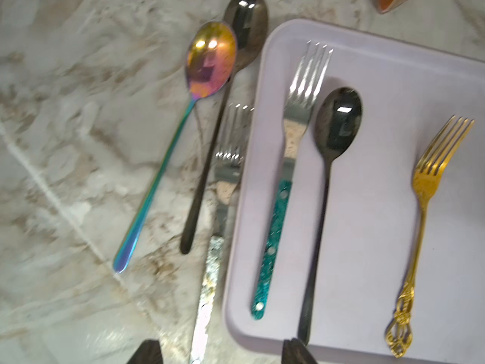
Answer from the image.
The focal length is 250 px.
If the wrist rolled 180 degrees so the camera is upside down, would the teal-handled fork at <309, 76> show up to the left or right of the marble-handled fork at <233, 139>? left
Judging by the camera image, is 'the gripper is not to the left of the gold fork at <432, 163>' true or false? false
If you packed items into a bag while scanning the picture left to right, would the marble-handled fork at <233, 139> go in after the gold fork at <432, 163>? no
